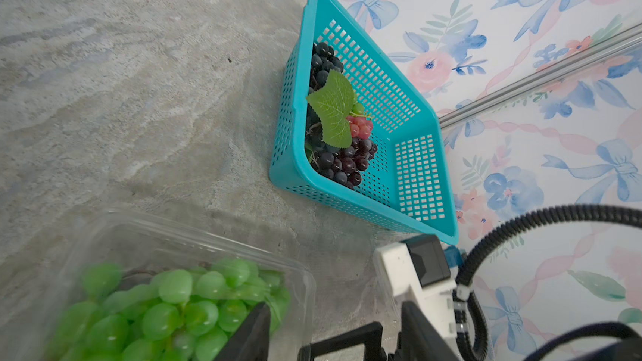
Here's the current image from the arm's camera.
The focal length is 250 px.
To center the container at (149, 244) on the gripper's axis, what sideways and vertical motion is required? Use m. left 0.155 and down 0.058
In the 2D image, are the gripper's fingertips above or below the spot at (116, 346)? above
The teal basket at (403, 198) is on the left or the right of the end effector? right
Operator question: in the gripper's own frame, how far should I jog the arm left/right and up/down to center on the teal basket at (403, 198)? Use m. right 0.130 and down 0.181
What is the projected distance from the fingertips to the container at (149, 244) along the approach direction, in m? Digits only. 0.097
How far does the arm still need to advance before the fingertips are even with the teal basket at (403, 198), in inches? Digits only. 13.9
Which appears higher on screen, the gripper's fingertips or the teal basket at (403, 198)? the teal basket at (403, 198)
